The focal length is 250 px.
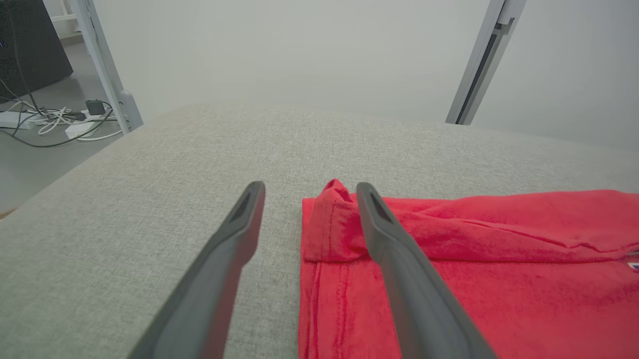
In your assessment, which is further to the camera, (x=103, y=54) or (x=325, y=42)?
(x=103, y=54)

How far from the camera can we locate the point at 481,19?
1.730 ft

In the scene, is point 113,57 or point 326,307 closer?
point 326,307

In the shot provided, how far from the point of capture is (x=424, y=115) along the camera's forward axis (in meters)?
0.664

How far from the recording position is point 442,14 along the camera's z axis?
53.3cm

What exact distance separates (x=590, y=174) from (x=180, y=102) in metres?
0.933

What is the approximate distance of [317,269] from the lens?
6.15 inches

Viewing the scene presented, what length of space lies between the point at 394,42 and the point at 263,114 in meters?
0.398

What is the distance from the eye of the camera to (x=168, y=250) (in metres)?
0.175

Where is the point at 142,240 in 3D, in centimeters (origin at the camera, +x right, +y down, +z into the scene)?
(-13.3, 5.1, 18.1)

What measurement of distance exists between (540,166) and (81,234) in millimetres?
456

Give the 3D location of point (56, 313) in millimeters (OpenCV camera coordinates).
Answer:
(-161, 86, 140)

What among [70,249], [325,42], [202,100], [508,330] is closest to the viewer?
[508,330]

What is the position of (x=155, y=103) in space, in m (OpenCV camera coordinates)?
(-0.539, -0.229, 0.796)

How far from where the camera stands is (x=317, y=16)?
22.49 inches

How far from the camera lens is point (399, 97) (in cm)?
65.2

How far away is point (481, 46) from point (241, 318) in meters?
0.708

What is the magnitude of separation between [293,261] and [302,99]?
0.593 meters

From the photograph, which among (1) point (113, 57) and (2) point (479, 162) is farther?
(1) point (113, 57)

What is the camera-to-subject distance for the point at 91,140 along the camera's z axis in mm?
1017

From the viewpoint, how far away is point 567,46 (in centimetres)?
52.8

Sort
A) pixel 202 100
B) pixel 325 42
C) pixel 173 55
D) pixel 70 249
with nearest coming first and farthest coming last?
1. pixel 70 249
2. pixel 325 42
3. pixel 173 55
4. pixel 202 100

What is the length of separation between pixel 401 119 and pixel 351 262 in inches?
11.22
